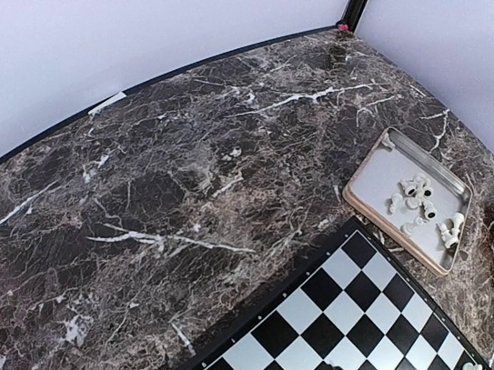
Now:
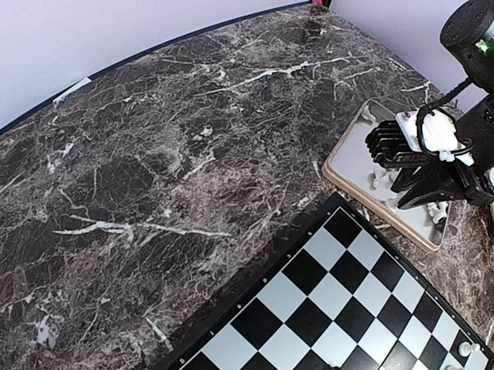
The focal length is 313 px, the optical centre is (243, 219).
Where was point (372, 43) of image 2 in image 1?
[395, 70]
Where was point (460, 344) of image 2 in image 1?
[464, 364]
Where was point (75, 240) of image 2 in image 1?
[107, 247]
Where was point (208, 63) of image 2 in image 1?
[238, 85]
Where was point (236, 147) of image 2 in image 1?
[263, 169]
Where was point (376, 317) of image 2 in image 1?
[385, 335]
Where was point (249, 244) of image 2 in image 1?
[271, 260]
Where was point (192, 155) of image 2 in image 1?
[221, 174]
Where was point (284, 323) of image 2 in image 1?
[300, 335]
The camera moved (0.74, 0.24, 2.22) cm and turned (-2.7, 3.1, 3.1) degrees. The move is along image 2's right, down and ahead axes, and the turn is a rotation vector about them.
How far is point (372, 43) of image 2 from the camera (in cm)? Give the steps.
Match in image 1: (395, 70)
Lens distortion: too large to triangulate
Estimated depth ~ 51.2 cm
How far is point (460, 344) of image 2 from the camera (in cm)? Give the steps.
Match in image 1: (464, 364)
Lens distortion: too large to triangulate
Estimated depth ~ 25.8 cm
